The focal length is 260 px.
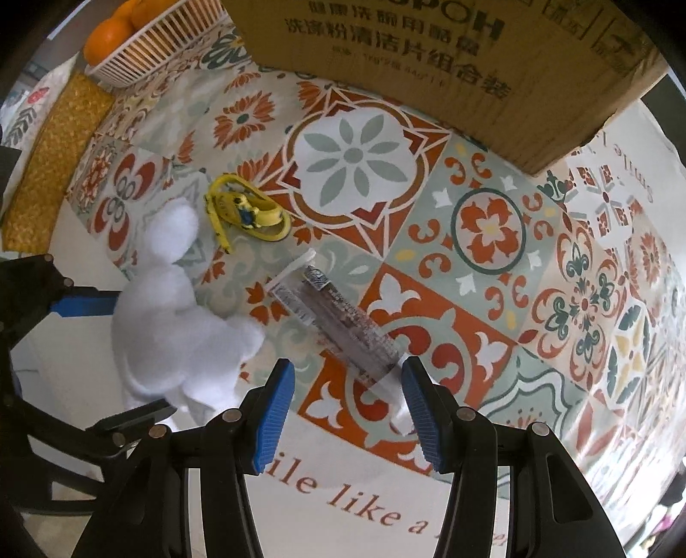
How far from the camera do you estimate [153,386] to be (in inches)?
3.39

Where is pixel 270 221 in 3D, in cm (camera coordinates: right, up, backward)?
(-3.8, 3.7, -12.5)

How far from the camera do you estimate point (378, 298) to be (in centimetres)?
13.8

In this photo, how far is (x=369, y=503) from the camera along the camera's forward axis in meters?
0.135

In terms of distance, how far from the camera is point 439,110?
0.409 ft

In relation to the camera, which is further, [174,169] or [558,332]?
[174,169]

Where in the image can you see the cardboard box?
[450, 56]

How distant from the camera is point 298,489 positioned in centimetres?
13.9

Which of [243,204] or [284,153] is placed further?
[284,153]

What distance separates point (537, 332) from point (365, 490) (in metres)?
0.145

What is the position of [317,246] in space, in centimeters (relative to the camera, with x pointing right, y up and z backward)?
(-1.6, 2.6, -14.1)

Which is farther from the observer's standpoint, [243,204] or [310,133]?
[310,133]

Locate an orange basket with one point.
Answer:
[142, 47]

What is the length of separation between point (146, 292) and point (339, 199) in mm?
113

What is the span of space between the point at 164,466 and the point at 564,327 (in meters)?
0.207

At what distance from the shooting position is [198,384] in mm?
94

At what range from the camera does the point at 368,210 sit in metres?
0.139

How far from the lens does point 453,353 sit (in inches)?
5.25

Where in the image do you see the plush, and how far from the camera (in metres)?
(172, 318), 0.097 metres

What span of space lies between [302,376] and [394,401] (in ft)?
0.172
